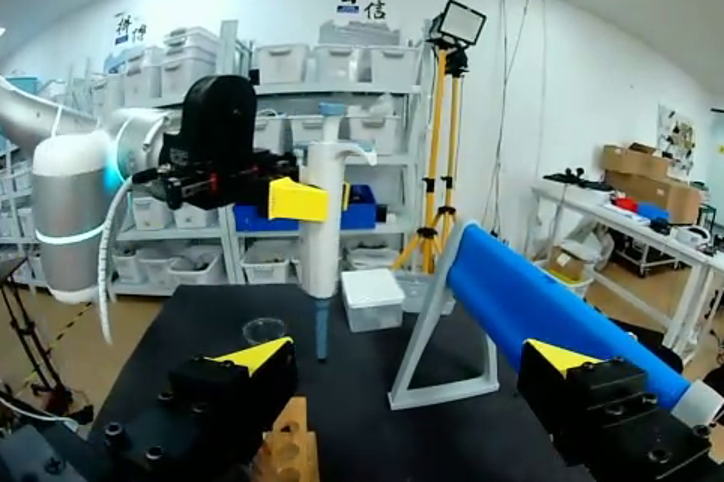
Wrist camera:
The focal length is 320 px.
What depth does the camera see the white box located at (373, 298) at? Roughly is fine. 22 inches or so.
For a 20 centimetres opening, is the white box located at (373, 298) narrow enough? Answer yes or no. yes
